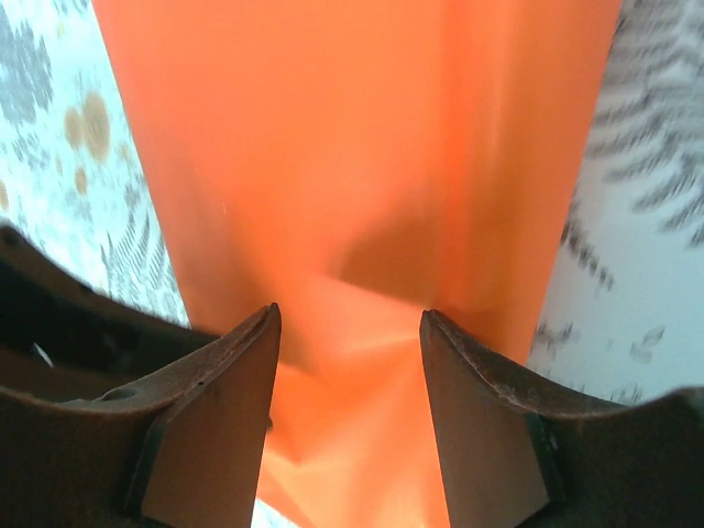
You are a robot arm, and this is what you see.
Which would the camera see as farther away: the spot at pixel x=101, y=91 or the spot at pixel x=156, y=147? The spot at pixel x=101, y=91.
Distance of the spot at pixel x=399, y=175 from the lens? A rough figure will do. 14 cm.
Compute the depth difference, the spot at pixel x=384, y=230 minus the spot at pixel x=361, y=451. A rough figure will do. -3 cm.
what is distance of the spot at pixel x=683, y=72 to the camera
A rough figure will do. 10 cm.
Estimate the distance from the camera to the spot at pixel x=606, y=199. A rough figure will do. 11 cm.
